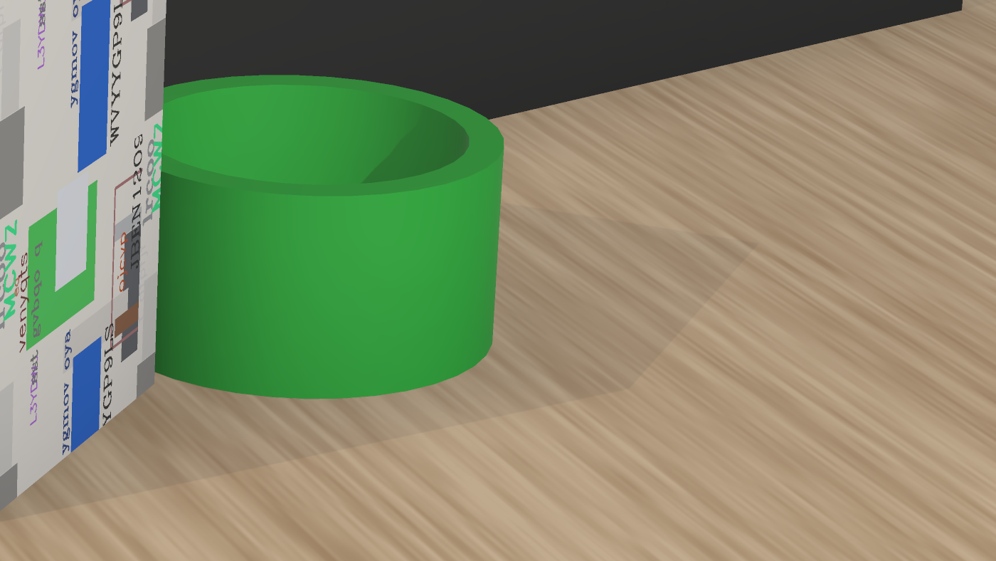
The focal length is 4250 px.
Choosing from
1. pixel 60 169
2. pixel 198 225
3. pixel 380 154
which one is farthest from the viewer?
pixel 380 154

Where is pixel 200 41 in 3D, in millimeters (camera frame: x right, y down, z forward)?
(-75, -61, 1080)

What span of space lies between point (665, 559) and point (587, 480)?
44 millimetres

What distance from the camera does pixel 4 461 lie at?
88.0 cm

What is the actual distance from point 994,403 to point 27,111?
0.810 feet

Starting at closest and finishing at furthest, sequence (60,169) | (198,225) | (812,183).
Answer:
(60,169)
(198,225)
(812,183)

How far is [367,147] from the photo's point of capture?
102.1 centimetres

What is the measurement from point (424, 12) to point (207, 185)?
7.95 inches

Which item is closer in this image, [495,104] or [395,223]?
[395,223]

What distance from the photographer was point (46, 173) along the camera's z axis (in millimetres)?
878

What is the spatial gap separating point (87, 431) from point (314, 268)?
0.210ft

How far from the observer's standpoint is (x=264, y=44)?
1096 millimetres

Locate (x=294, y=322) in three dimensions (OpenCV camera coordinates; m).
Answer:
(-0.046, 0.009, 0.949)

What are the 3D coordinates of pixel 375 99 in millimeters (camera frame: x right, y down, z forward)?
(-29, -43, 1016)

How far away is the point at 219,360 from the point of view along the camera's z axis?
0.95 meters

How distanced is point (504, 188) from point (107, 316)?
0.676ft

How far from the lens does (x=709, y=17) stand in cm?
121.5

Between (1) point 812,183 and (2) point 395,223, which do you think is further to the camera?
(1) point 812,183

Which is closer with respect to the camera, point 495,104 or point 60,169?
point 60,169

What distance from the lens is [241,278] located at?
0.95 metres

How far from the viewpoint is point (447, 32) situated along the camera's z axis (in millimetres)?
1142

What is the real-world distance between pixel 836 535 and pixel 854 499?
0.070 feet

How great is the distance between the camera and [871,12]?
1.27m
